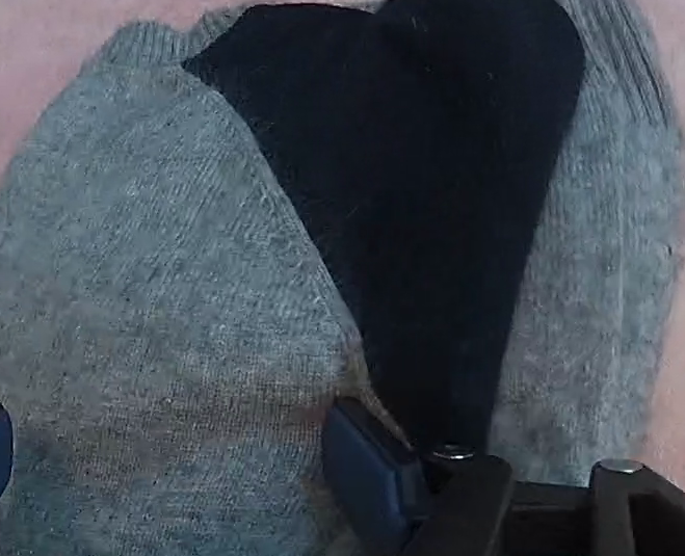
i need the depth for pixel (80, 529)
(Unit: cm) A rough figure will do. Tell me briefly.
14 cm, roughly.

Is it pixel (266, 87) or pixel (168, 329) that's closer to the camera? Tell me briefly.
pixel (168, 329)

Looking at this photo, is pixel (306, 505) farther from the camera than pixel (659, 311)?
no

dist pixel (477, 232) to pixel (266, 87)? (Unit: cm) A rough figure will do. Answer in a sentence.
It's about 8 cm.

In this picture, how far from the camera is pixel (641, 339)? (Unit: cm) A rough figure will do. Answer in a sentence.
I'd estimate 15 cm.

